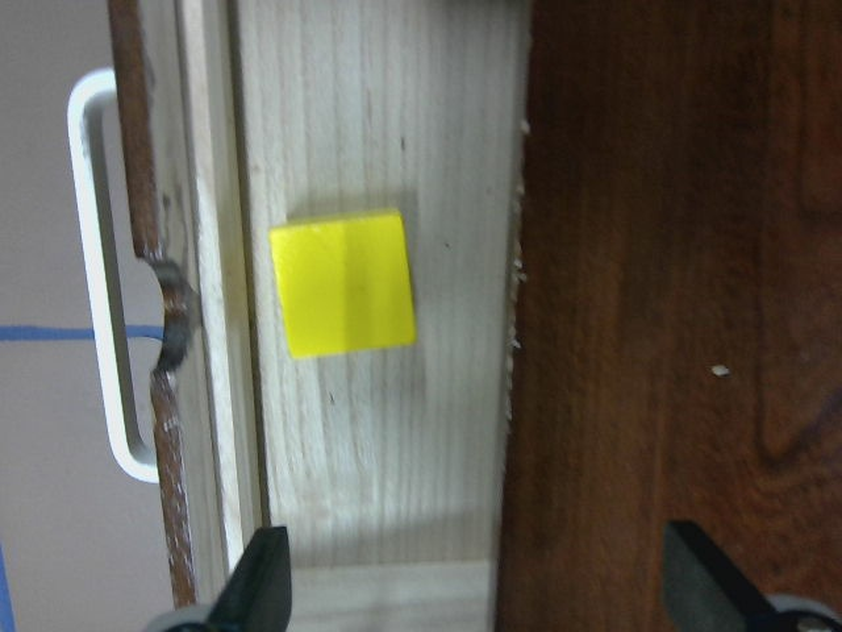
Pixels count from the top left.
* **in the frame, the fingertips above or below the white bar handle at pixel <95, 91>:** Below.
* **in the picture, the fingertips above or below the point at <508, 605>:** Above.
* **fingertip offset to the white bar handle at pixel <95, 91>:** 13 centimetres left; 13 centimetres up; 7 centimetres forward.
